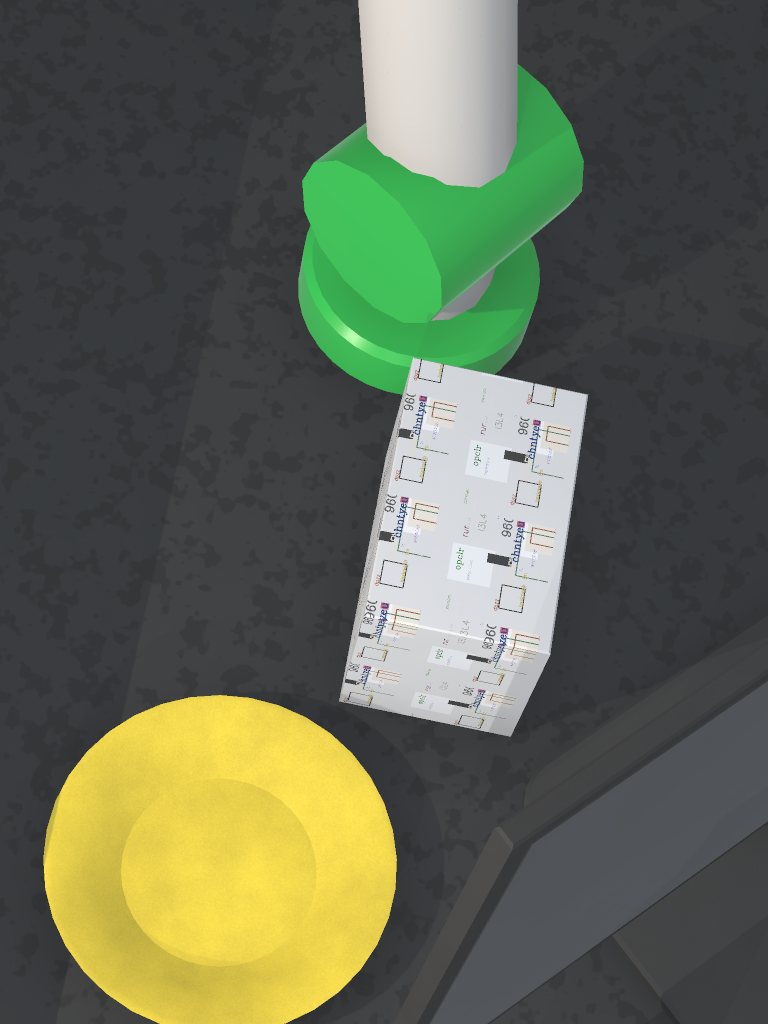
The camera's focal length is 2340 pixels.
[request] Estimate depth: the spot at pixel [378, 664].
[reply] 104 cm
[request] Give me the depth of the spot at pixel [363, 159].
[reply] 106 cm
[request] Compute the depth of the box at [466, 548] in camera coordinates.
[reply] 102 cm
